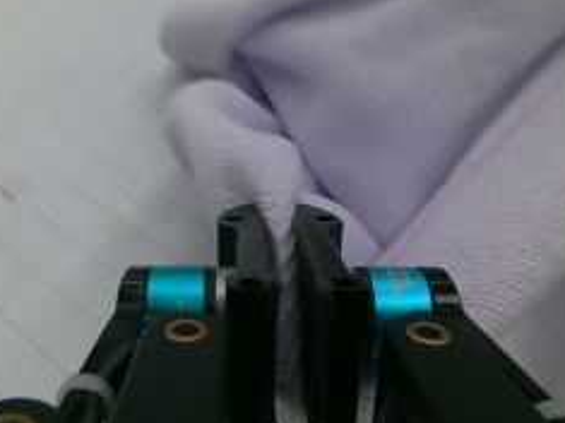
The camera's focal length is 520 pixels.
deeper object, pixel (121, 212) vs pixel (25, 82) = pixel (25, 82)
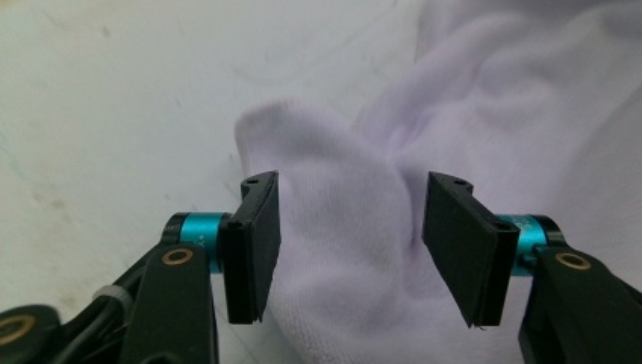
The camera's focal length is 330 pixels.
deeper object, pixel (185, 272) vs pixel (146, 205) = pixel (146, 205)
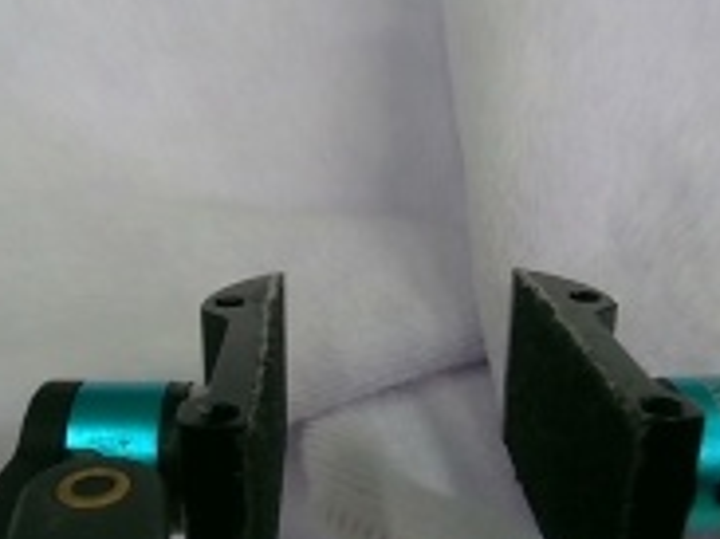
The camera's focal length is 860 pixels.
deeper object, pixel (112, 505) vs pixel (123, 84) = pixel (123, 84)
